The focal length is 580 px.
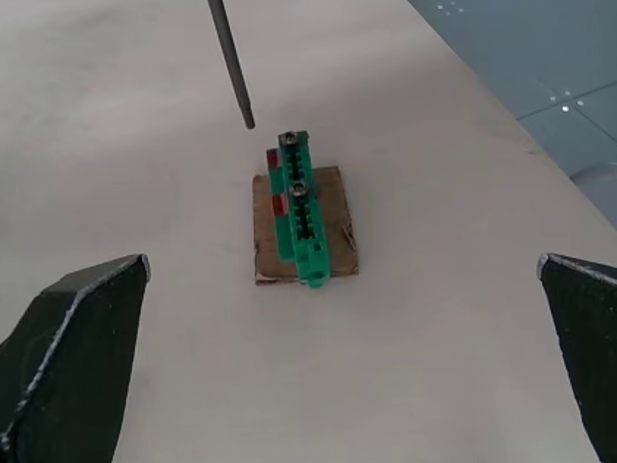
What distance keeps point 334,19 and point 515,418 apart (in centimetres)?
17.3

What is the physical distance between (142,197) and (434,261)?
9.2cm

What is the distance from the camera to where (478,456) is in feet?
0.406

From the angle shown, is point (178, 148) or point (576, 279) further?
point (178, 148)

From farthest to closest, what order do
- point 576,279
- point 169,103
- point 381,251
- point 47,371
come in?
point 169,103
point 381,251
point 576,279
point 47,371

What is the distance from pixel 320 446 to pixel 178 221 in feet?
0.265

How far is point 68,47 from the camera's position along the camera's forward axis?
0.796 ft

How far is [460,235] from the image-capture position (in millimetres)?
162

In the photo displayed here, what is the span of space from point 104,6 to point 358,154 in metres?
0.155

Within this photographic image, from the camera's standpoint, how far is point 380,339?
0.472 feet

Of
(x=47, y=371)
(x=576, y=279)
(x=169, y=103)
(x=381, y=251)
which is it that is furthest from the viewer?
(x=169, y=103)

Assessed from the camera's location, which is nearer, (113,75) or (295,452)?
(295,452)

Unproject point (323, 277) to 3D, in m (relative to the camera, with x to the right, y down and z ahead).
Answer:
(0.004, 0.012, 0.149)

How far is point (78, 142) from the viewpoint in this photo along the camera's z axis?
0.202 m

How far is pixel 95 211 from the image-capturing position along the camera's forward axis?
180mm

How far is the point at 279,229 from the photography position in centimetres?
15.5

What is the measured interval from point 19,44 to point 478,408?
0.770ft

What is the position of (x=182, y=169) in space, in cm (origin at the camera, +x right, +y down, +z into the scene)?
(-4.1, -2.0, 18.9)

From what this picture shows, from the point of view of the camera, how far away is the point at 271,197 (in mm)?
163

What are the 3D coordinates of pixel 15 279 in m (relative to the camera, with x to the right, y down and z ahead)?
(-0.085, 0.014, 0.166)

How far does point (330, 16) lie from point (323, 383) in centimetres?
16.2

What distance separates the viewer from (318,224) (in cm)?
14.9

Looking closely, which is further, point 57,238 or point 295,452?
point 57,238
